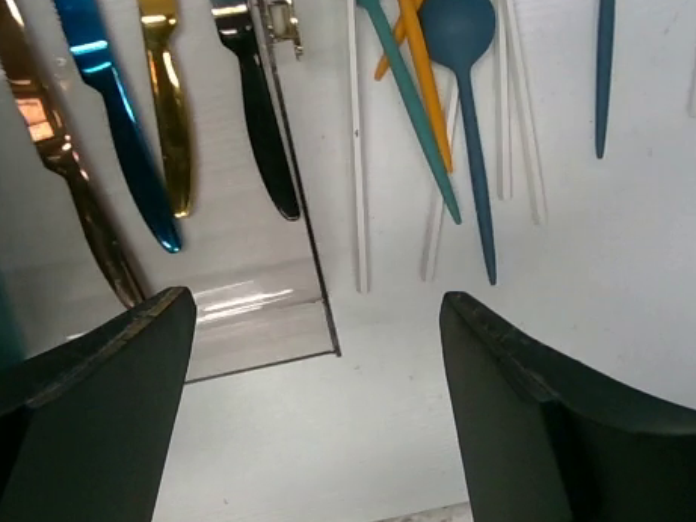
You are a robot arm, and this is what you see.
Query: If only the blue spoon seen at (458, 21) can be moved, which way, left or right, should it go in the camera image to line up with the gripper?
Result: Left
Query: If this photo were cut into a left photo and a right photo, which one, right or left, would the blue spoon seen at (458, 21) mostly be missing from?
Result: Left
